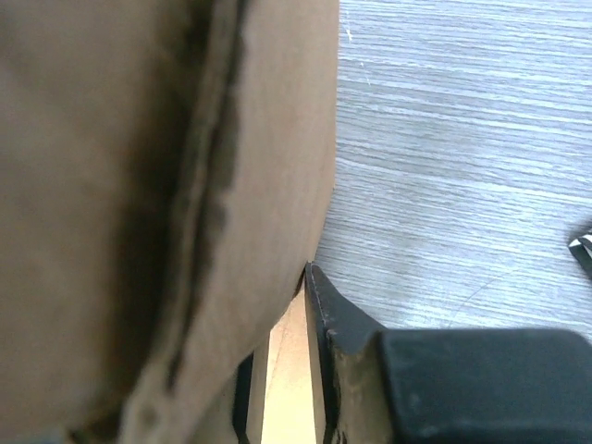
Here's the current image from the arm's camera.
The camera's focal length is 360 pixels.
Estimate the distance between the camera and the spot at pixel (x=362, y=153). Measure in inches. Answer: 7.7
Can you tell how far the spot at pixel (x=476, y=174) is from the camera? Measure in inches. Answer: 7.4
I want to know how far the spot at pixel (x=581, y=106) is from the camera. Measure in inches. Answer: 7.2
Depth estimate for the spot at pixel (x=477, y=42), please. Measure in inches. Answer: 7.5
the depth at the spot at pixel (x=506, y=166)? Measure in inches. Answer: 7.3
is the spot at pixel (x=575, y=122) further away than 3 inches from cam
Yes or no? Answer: Yes
